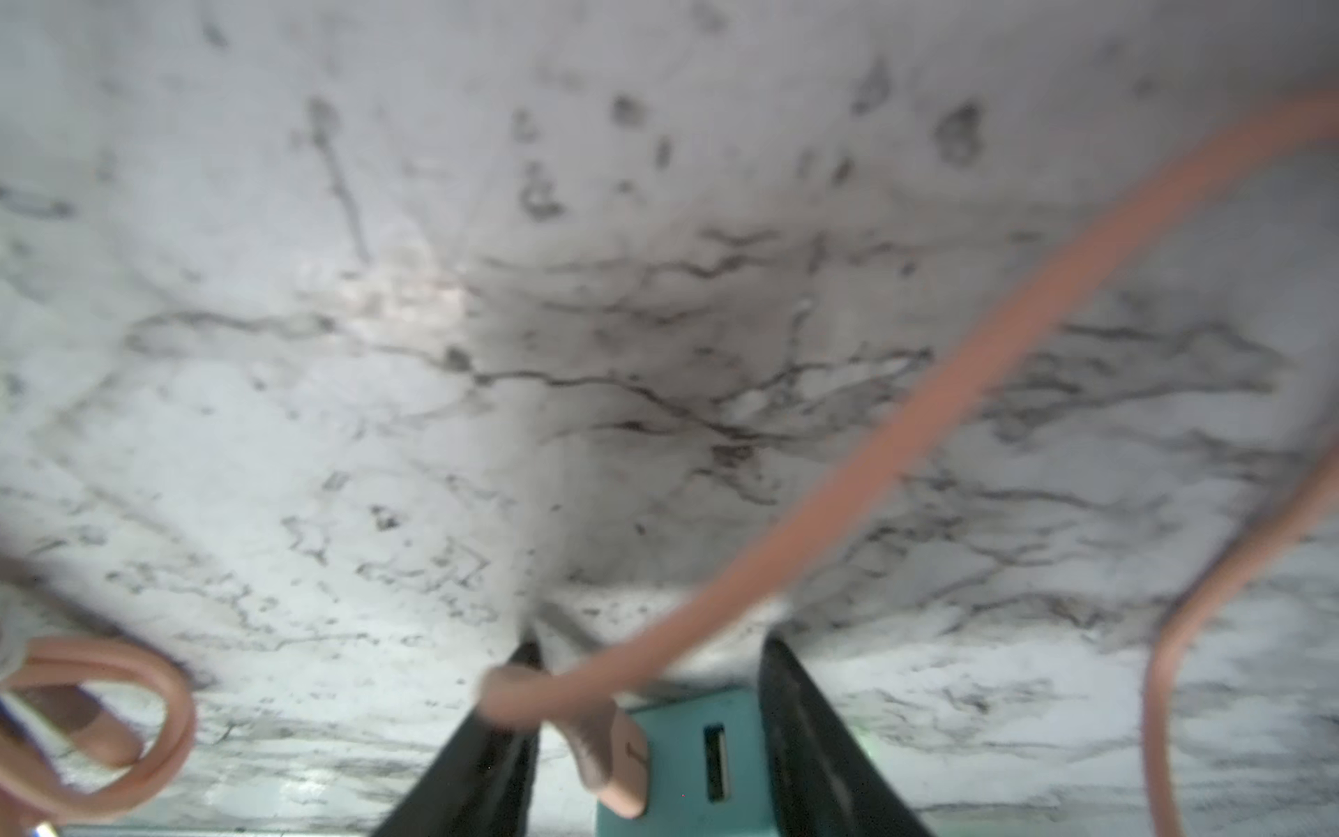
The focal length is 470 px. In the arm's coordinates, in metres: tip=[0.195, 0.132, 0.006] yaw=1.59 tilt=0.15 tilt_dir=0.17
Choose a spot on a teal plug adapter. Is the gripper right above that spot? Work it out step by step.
Teal plug adapter: pixel (695, 754)
Going straight down, the gripper lands at: (655, 664)
Offset right in the image: about 0.009 m
Offset up in the image: about -0.014 m
Image right, in the arm's axes = (cos(yaw), sin(yaw)) = (cos(1.59), sin(1.59)) = (-0.019, 1.000)
Image up, in the arm's axes = (-sin(yaw), cos(yaw)) = (-1.000, -0.019)
Move = offset right * image right + offset up * image up = 0.009 * (-0.019, 1.000) + (-0.014) * (-1.000, -0.019) = (0.014, 0.009) m
Goal = tip + move = (0.195, 0.132) + (0.014, 0.009) = (0.209, 0.141) m
Distance to move = sqrt(0.014^2 + 0.009^2) = 0.017 m
Lined up (within 0.02 m)? 0.017 < 0.02, so yes
